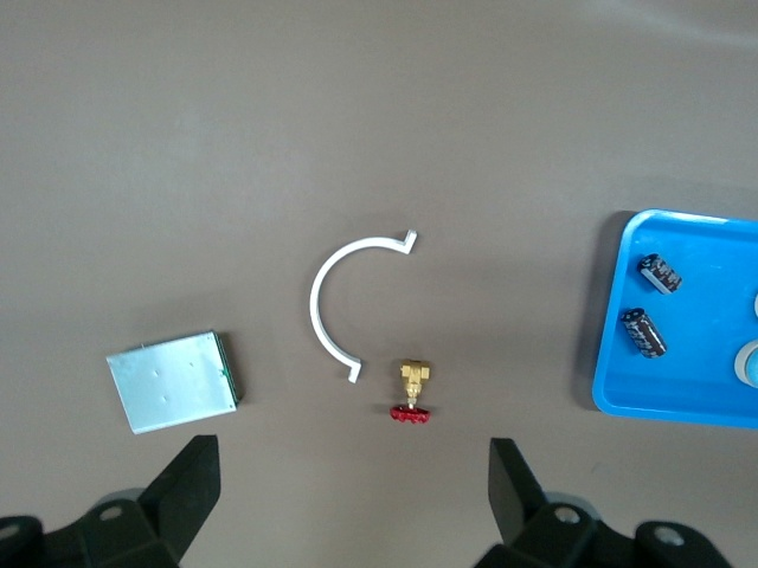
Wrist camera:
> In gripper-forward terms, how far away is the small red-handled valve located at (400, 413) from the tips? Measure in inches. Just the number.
15.4
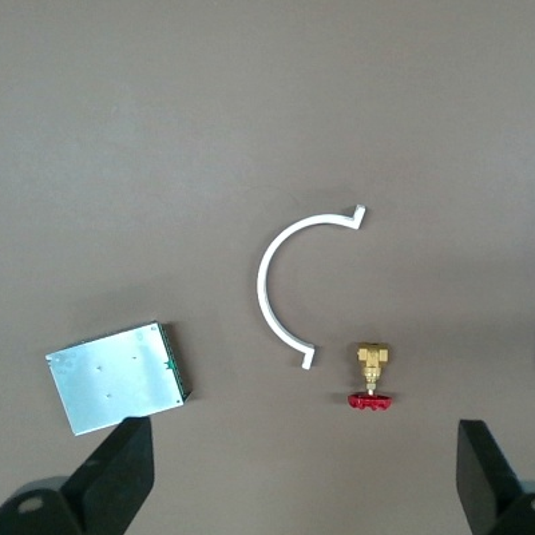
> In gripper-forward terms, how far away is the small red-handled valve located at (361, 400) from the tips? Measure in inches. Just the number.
16.5
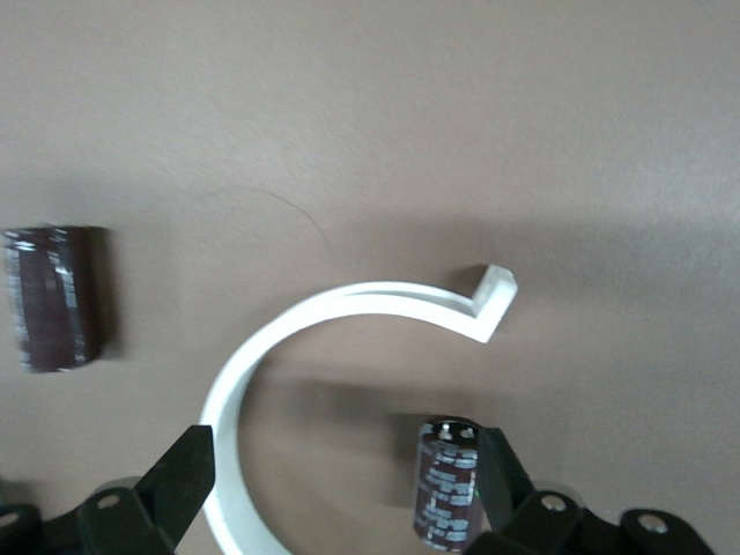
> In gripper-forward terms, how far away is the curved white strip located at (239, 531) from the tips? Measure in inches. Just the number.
1.3
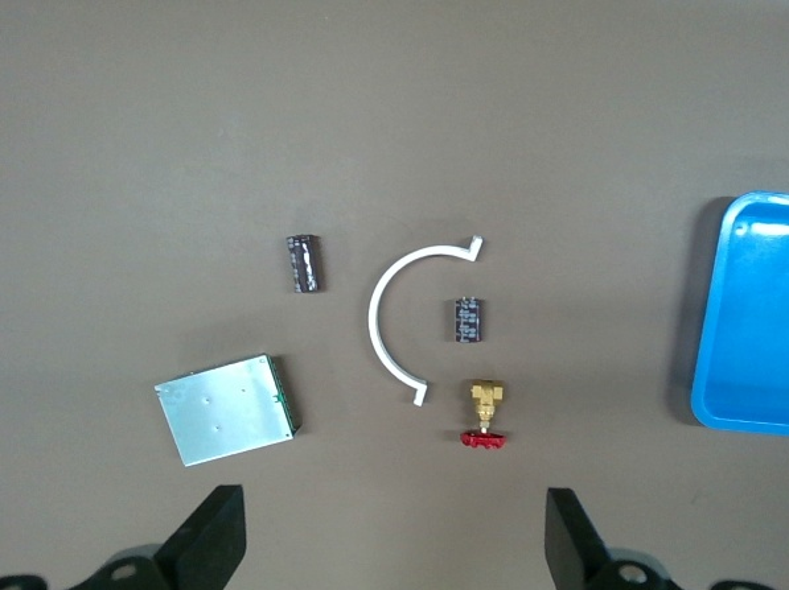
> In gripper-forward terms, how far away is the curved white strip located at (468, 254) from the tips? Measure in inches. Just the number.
15.6
